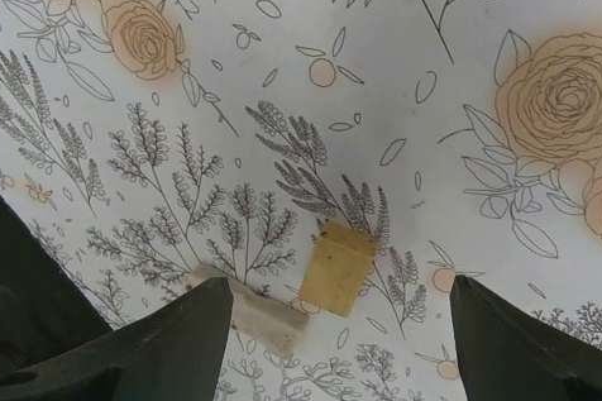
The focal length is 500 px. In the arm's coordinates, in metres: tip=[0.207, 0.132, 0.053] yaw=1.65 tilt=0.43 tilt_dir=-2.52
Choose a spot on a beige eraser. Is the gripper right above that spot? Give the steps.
Beige eraser: at (342, 257)
Going straight down, the gripper lands at: (368, 220)
Offset right in the image ≈ -0.007 m
Offset up in the image ≈ -0.010 m
Image right, in the arm's axes = (cos(yaw), sin(yaw)) = (cos(1.65), sin(1.65)) = (-0.079, 0.997)
Image up, in the arm's axes = (-sin(yaw), cos(yaw)) = (-0.997, -0.079)
Move = offset right * image right + offset up * image up = -0.007 * (-0.079, 0.997) + (-0.010) * (-0.997, -0.079) = (0.011, -0.006) m
Goal = tip + move = (0.207, 0.132) + (0.011, -0.006) = (0.218, 0.126) m
Length of the move = sqrt(0.011^2 + (-0.006)^2) = 0.013 m
Lined up (within 0.02 m)? 0.013 < 0.02, so yes
